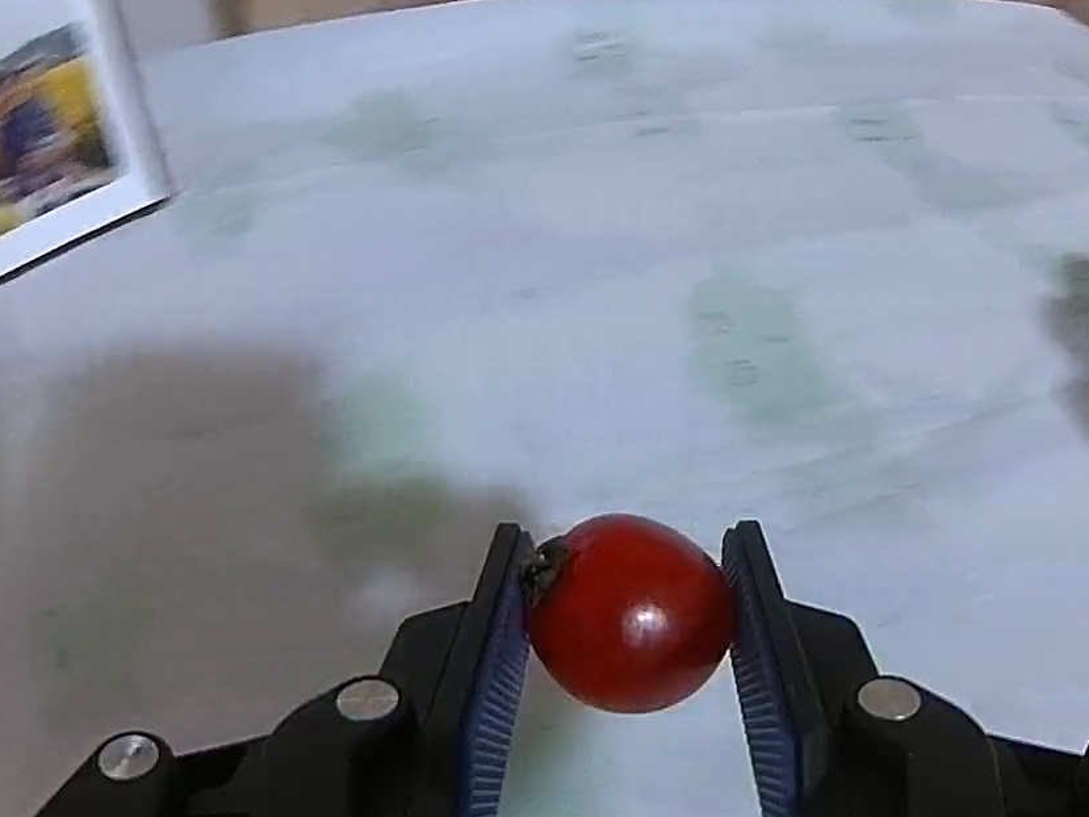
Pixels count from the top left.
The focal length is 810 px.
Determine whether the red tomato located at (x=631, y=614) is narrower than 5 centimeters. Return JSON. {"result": true}
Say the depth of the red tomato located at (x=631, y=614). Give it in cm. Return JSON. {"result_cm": 10.4}
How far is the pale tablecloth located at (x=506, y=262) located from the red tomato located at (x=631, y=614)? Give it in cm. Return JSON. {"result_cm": 19.3}
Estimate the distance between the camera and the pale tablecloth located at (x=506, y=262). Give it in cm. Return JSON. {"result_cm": 28.1}
